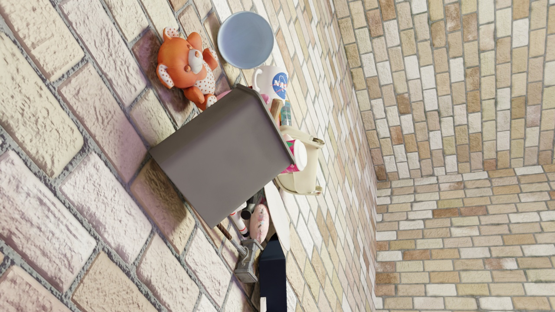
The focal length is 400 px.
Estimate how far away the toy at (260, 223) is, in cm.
107.4
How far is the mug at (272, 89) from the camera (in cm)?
106.4
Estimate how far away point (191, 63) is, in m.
0.788
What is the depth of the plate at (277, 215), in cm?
120.2
